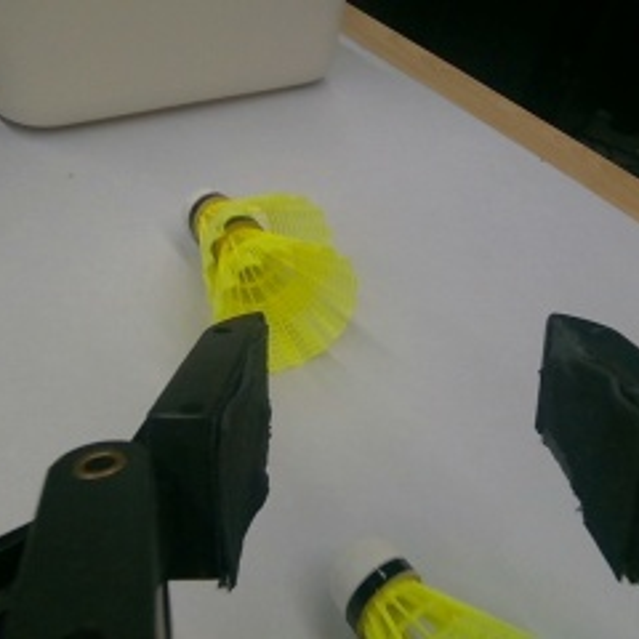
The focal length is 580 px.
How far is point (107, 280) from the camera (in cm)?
27.4
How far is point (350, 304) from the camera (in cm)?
26.8
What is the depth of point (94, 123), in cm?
35.9
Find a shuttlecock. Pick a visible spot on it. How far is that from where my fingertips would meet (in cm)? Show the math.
Where the fingertips would meet: pixel (401, 353), depth: about 11.2 cm
Shuttlecock: pixel (278, 272), depth: about 25.8 cm
Forward = object depth - fingertip depth = 25.8 - 11.2 = 14.6 cm
Right of the fingertips: about -4.3 cm
Down from the fingertips: about -2.7 cm
Distance = sqrt(forward^2 + right^2 + down^2) = sqrt(14.6^2 + (-4.3)^2 + (-2.7)^2) = 15.5 cm
